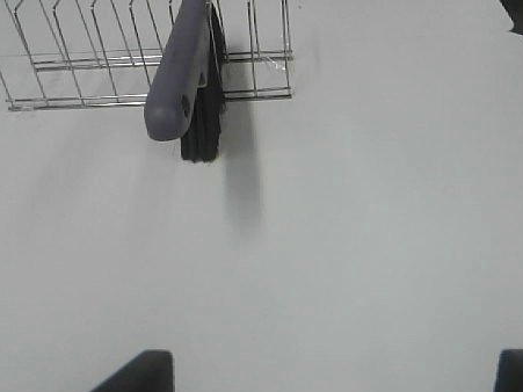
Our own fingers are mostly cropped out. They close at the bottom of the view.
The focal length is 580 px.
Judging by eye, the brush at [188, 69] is 17.5 inches from the camera.
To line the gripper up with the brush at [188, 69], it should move 4.0 inches to the left and 1.4 inches up.
